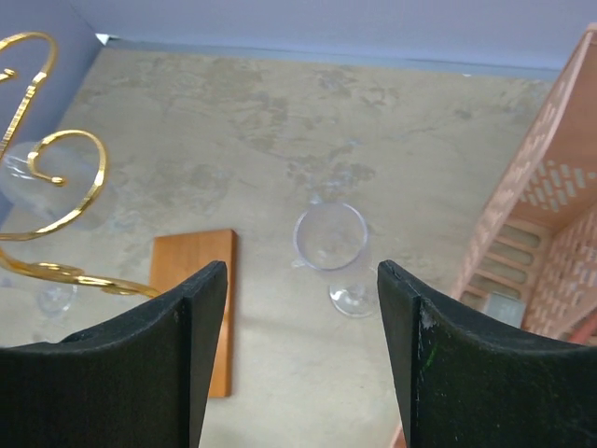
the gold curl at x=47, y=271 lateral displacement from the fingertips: 20cm left
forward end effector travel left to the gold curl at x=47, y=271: 7cm
